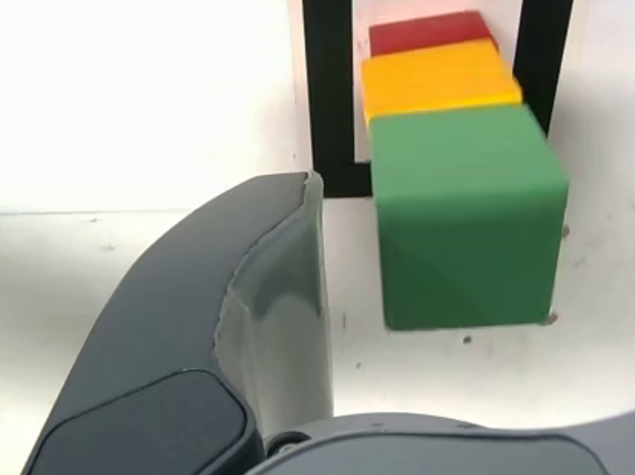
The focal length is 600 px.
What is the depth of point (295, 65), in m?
0.23
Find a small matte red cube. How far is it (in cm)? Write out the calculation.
Pixel: (427, 32)
Edge pixels: (370, 38), (486, 27)
Span in pixels = √((486 − 370)² + (38 − 27)²) = 117 px
Actual span ≈ 4.1 cm
Distance = focal length × actual span / span in pixels = 600 × 4.1 / 117 = 21.0 cm
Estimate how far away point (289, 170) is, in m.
0.26
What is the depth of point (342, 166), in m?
0.26
